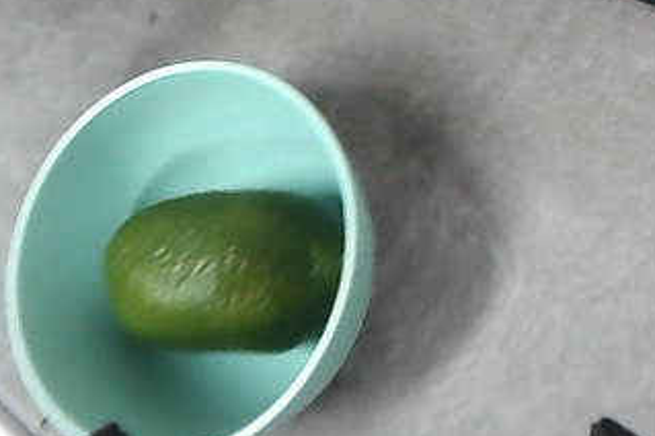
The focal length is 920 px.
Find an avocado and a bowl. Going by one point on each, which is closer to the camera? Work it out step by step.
Avocado: at (224, 270), depth: about 26.4 cm
Bowl: at (70, 328), depth: about 29.3 cm
Compare the depths: 26.4 < 29.3
Closer: avocado
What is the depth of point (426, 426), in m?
0.29
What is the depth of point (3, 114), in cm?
38.9
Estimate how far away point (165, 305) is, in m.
0.27
